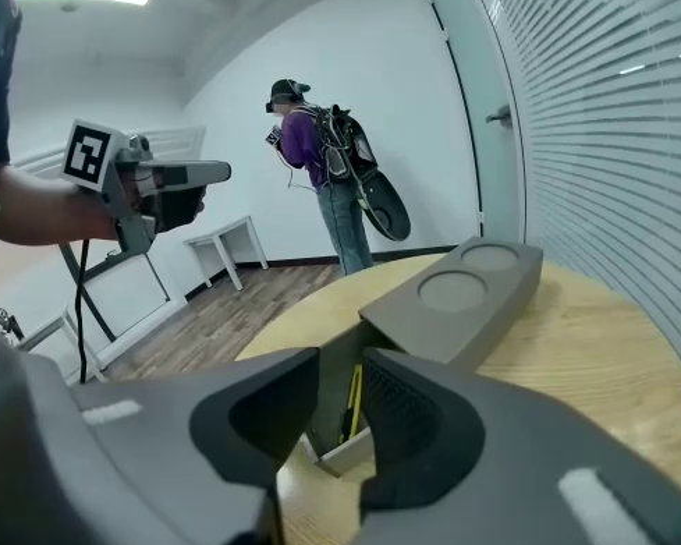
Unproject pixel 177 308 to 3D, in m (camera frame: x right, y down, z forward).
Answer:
(-2.027, 0.505, 2.261)

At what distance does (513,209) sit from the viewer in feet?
2.372

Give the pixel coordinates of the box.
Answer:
[458, 298]

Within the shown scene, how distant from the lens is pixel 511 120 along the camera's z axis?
49.9cm

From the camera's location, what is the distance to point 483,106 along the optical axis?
72.9cm

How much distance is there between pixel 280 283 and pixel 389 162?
5.168ft

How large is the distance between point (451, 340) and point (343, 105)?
5.961 feet

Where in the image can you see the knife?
[351, 402]

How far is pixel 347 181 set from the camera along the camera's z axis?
3.502ft

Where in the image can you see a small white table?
(220, 241)

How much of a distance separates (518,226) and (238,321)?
6.561ft

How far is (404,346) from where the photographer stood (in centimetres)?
17.0

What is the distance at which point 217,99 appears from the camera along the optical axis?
1674 millimetres

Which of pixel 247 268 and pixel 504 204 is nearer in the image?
pixel 504 204

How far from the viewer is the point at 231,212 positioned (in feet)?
8.203

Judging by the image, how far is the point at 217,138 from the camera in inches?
77.06

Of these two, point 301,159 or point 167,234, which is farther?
point 167,234

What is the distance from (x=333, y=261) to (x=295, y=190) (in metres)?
0.838

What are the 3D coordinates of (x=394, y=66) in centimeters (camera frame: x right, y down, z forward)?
(39.7, -145.2, 105.5)

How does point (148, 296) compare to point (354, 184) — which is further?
point (148, 296)
